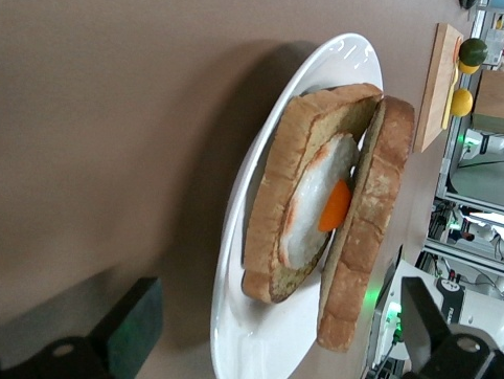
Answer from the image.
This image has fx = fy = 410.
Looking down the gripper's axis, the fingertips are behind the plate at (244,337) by 5.4 cm.
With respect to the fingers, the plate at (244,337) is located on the left.
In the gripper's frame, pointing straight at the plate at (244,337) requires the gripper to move down.
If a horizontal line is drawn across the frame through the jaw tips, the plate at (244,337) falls below it.
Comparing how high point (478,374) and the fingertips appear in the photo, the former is lower.
